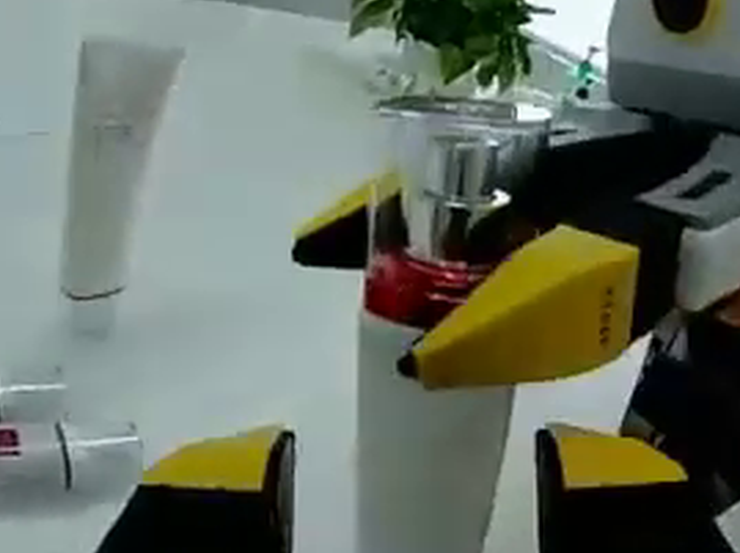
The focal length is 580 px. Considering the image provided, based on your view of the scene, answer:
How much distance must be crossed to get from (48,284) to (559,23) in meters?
2.376

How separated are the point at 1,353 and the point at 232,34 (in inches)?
36.48

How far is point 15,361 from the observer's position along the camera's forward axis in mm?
295

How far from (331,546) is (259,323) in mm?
182

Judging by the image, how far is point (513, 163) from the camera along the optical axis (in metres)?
0.121

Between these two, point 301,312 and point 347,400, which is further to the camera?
point 301,312

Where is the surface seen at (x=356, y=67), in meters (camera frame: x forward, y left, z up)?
(1.219, 0.033, 0.456)

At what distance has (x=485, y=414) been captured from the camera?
0.131m

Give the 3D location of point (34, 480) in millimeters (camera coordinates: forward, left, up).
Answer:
(233, 158, -104)

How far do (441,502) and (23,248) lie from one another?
360mm

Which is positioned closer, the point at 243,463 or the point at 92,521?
the point at 243,463

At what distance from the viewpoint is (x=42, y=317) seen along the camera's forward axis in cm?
33.2

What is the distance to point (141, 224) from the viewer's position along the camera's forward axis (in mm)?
457

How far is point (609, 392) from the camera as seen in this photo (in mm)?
514

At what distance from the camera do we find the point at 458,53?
38.70 inches

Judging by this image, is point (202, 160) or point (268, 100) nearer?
point (202, 160)

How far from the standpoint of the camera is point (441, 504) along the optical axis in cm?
14.0

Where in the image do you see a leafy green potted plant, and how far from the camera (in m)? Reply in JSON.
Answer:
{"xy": [452, 4], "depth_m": 0.960}
